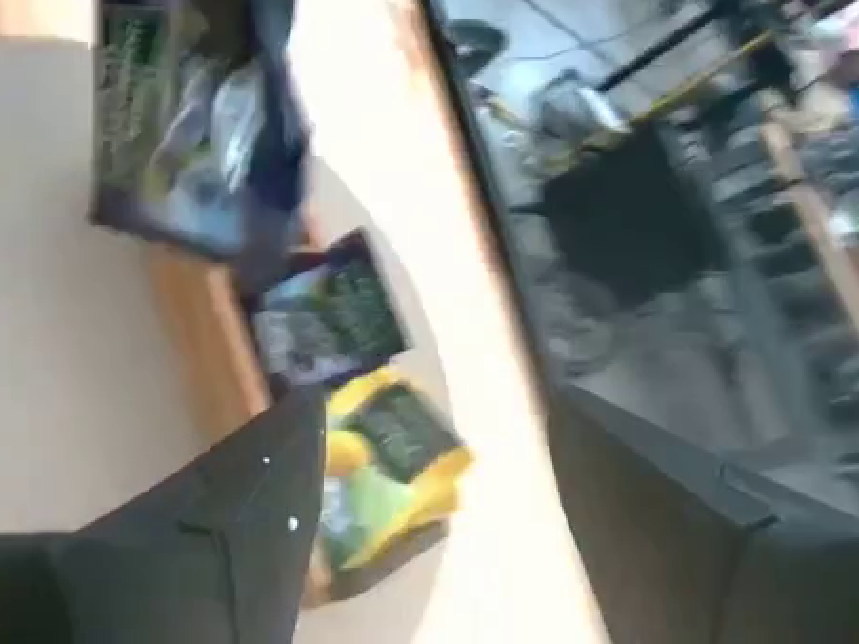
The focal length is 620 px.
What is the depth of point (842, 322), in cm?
236.8
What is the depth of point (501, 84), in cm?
276.4
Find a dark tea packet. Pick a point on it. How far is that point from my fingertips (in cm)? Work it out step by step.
Where the fingertips would meet: at (448, 409), depth ≈ 10.9 cm
Dark tea packet: at (322, 317), depth ≈ 30.0 cm
Forward = object depth − fingertip depth = 30.0 − 10.9 = 19.1 cm
Right of the fingertips ≈ -4.2 cm
Down from the fingertips ≈ -1.2 cm
Straight-line distance = √(forward² + right² + down²) = √(19.1² + (-4.2)² + (-1.2)²) = 19.6 cm
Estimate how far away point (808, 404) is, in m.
2.394
